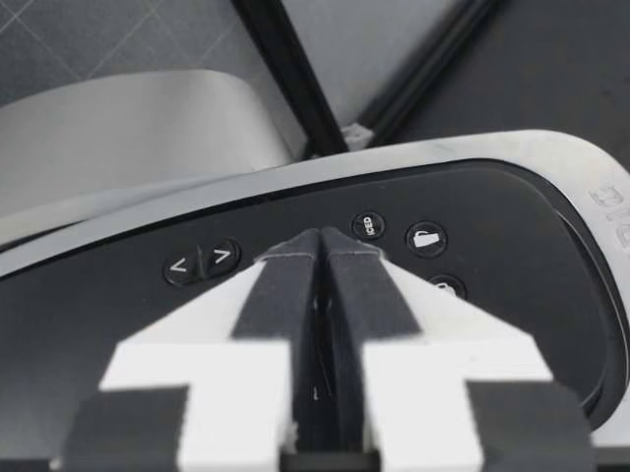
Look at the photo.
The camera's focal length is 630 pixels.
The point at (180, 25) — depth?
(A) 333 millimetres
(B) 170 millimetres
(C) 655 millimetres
(A) 333 millimetres
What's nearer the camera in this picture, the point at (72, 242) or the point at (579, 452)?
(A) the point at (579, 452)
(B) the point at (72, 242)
(A) the point at (579, 452)
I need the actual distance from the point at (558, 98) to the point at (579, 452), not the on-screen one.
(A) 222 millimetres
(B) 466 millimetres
(B) 466 millimetres
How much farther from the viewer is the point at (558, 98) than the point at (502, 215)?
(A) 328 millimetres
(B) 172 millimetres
(A) 328 millimetres
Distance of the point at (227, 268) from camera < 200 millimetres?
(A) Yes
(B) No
(A) Yes
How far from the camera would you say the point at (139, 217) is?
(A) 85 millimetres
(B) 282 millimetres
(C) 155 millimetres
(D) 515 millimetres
(C) 155 millimetres
